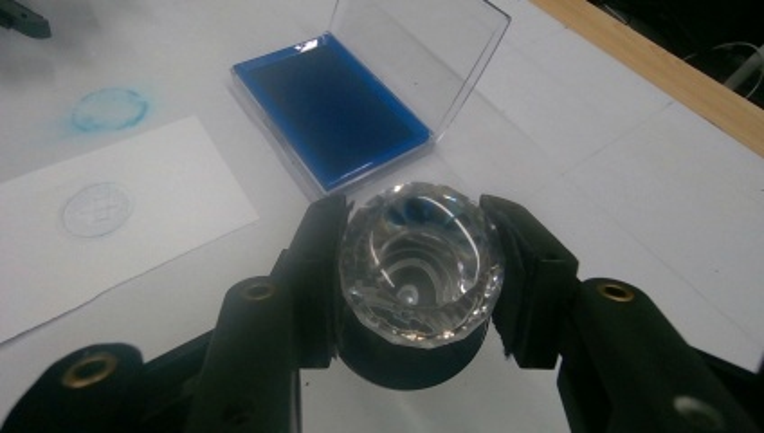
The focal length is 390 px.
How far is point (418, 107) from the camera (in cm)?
30.0
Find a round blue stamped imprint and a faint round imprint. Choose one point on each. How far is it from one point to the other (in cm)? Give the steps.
Round blue stamped imprint: at (112, 109), depth ≈ 27.5 cm
Faint round imprint: at (100, 208), depth ≈ 23.1 cm
Difference in the image plane ≈ 7.5 cm
Depth difference = 27.5 - 23.1 = 4.4 cm
Total distance = √(difference in the image plane² + depth difference²) = √(7.5² + 4.4²) = 8.7 cm
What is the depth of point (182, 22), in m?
0.335
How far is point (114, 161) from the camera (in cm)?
25.1
